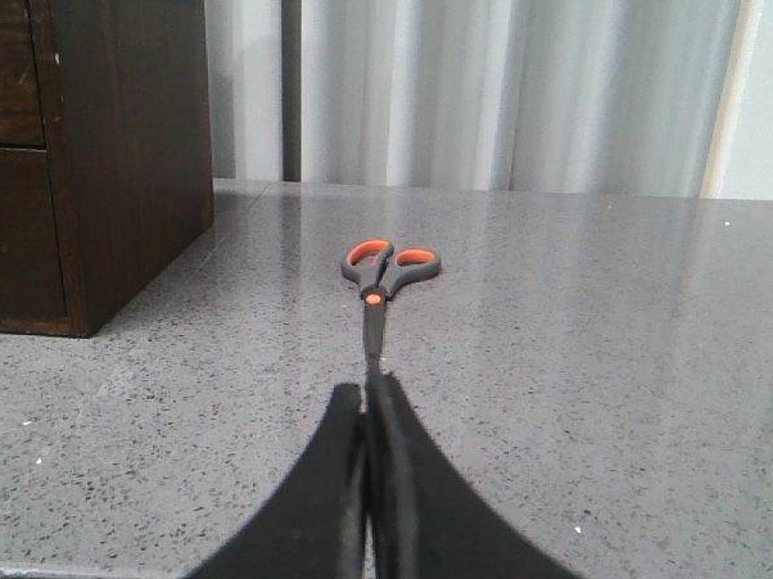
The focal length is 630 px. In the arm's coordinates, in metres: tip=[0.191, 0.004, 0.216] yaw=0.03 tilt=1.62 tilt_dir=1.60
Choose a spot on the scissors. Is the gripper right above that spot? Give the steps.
Scissors: at (382, 272)
Where the gripper would land: below the picture
Gap right in the picture ≈ 0.012 m
Gap up in the picture ≈ 0.365 m
Picture right, in the arm's axes = (cos(yaw), sin(yaw)) = (cos(0.03), sin(0.03)) = (1.000, 0.030)
Picture up, in the arm's axes = (-sin(yaw), cos(yaw)) = (-0.030, 1.000)
Move = gap right × picture right + gap up × picture up = 0.012 × (1.000, 0.030) + 0.365 × (-0.030, 1.000) = (0.001, 0.365) m
Target = tip + move = (0.191, 0.004) + (0.001, 0.365) = (0.192, 0.369) m
Length of the move = √(0.001² + 0.365²) = 0.365 m
Lined up (within 0.02 m)? 0.365 ≥ 0.02, so no
